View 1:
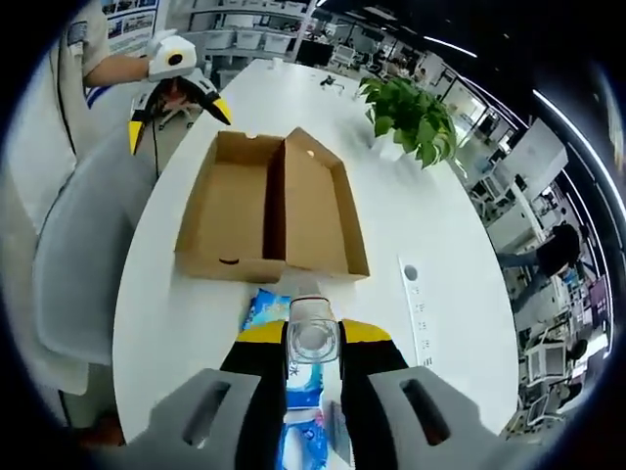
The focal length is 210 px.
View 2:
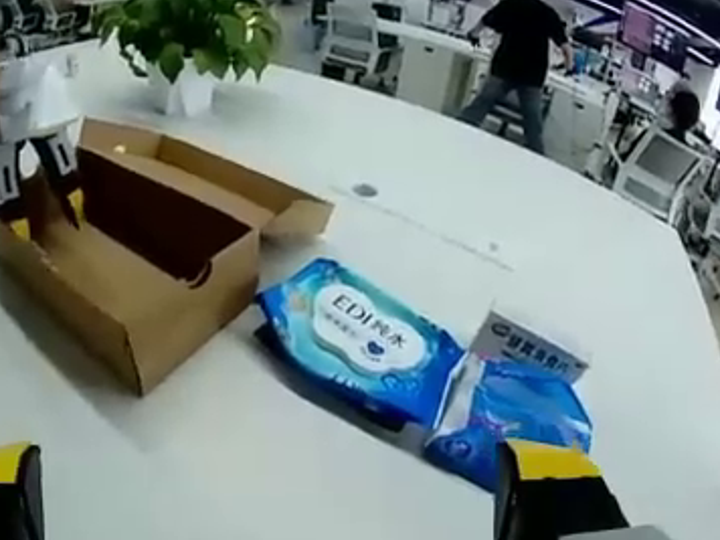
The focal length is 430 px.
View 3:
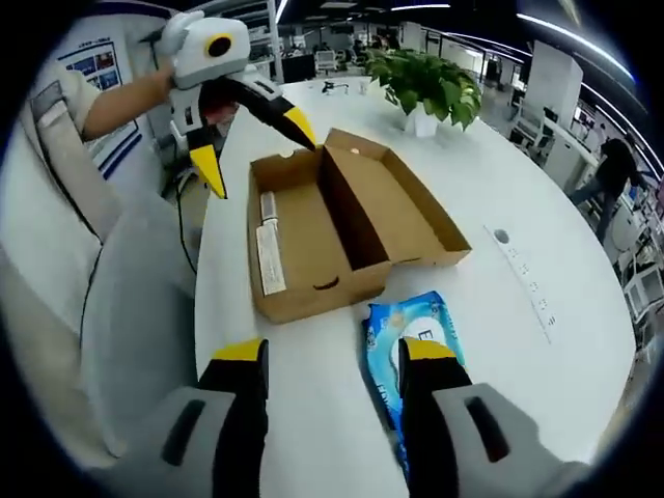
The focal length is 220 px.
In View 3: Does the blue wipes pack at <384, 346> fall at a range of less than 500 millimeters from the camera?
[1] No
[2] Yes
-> [2]
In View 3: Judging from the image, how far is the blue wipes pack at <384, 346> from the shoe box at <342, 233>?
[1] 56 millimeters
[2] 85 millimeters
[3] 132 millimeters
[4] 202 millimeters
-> [4]
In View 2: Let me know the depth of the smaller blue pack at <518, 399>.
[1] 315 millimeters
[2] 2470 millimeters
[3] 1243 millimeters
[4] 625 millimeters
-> [1]
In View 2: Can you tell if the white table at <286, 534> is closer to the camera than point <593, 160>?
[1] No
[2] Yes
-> [2]
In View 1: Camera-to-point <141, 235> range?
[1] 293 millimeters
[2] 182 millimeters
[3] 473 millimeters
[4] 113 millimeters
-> [1]
